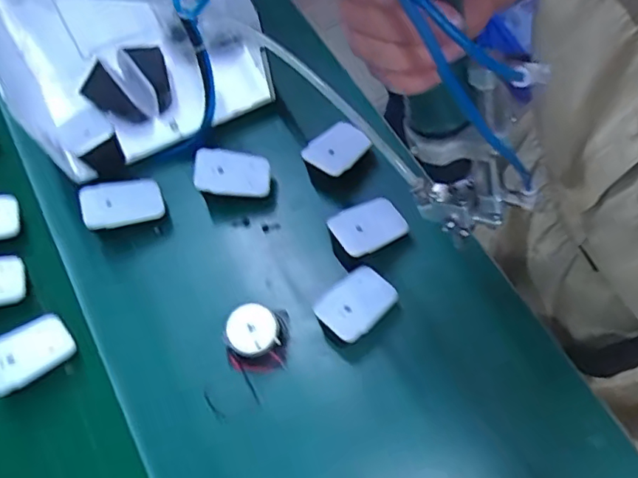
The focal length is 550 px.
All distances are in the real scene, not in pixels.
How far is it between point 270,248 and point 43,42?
32.4 centimetres

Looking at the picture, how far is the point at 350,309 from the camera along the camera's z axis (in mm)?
466

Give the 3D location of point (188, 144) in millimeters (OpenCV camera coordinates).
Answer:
(-133, -97, 574)

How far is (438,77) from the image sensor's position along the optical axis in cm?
24.2

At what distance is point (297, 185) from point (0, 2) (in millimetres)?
339

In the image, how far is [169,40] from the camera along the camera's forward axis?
59.6cm

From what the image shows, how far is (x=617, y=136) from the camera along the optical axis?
0.856ft

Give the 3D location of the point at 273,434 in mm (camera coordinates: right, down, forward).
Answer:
(-39, 167, 475)

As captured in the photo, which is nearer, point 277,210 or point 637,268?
point 637,268

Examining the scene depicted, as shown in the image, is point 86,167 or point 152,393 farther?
point 86,167

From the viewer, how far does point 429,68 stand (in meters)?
0.24

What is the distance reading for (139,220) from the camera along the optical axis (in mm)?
526

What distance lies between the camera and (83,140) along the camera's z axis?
21.14 inches

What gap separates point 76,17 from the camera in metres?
0.59

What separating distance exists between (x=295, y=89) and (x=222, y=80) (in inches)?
3.60

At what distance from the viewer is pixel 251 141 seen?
0.58m

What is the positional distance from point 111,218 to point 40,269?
8.9 cm

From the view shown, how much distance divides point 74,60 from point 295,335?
385 millimetres

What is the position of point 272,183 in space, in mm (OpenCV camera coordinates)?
(-47, -57, 565)

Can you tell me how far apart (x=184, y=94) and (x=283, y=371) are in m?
0.35

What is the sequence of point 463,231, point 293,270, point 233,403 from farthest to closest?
point 293,270 → point 233,403 → point 463,231

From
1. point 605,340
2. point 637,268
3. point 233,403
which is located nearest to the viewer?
point 637,268
